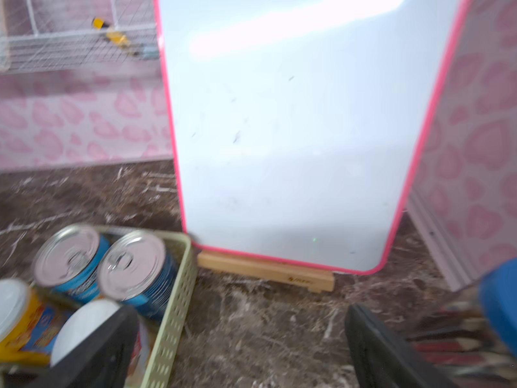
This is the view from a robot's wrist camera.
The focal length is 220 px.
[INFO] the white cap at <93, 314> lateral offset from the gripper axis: Left 0.15m
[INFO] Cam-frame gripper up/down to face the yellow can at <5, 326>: Down
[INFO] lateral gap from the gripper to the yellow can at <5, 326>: Left 0.23m
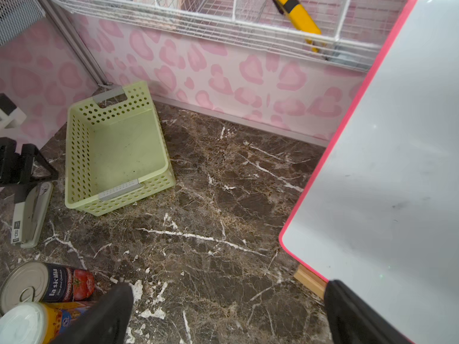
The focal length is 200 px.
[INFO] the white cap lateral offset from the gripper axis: Left 0.25m
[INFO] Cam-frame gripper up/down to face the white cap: Down
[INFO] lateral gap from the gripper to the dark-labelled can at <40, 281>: Left 0.28m
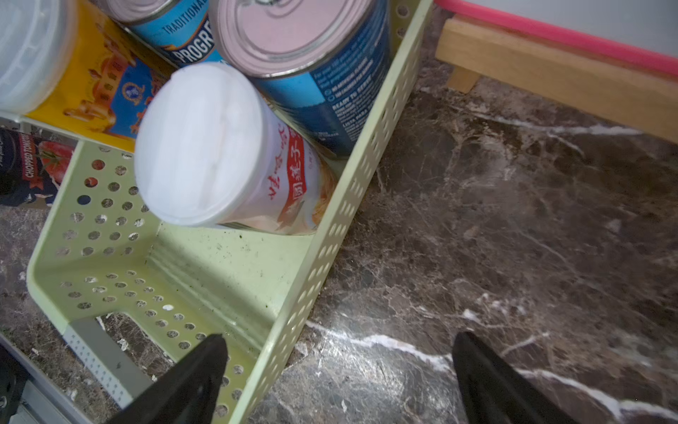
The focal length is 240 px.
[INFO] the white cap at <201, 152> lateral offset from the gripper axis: Left 0.05m
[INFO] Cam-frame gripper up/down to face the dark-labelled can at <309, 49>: Up
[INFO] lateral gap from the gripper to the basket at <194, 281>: Left 0.15m
